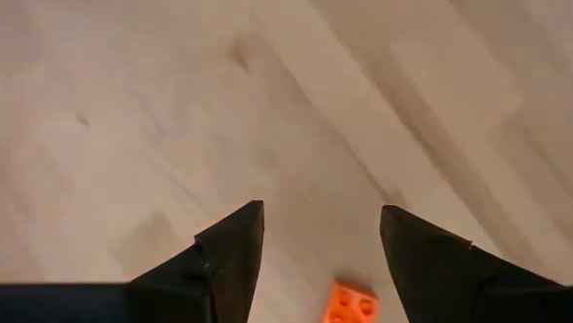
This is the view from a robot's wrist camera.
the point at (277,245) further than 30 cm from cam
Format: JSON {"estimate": false}
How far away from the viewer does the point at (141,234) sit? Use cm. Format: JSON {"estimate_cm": 24.1}
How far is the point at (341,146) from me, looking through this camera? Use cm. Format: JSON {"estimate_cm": 24.3}
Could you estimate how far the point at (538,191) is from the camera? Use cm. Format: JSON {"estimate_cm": 23.3}
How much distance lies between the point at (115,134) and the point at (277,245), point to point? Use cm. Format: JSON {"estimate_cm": 15.1}
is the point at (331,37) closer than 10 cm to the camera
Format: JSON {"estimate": false}
